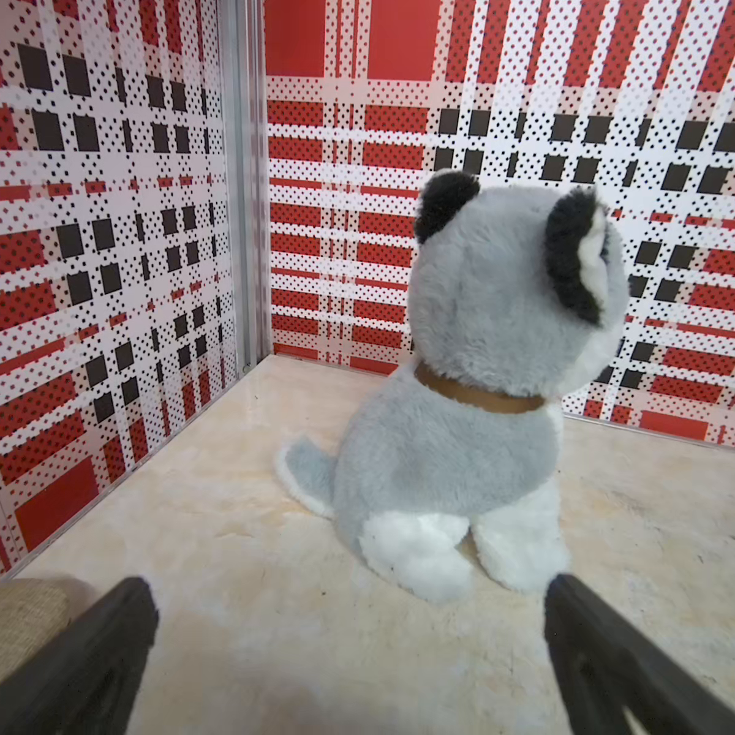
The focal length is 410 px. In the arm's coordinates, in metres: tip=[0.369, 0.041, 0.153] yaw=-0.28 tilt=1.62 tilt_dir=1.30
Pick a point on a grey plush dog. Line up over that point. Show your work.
Grey plush dog: at (443, 465)
Spot straight below the gripper: below the picture
Error right in the picture ≈ 0.057 m
Error up in the picture ≈ 0.120 m
Picture right, in the arm's axes = (cos(yaw), sin(yaw)) = (cos(-0.28), sin(-0.28)) = (0.961, -0.276)
Picture up, in the arm's axes = (-sin(yaw), cos(yaw)) = (0.276, 0.961)
Move = error right × picture right + error up × picture up = 0.057 × (0.961, -0.276) + 0.120 × (0.276, 0.961) = (0.088, 0.100) m
New position = tip + move = (0.369, 0.041) + (0.088, 0.100) = (0.457, 0.141) m
Distance to move = √(0.088² + 0.100²) = 0.133 m
Lined up before the move (within 0.02 m)? 0.133 ≥ 0.02, so no
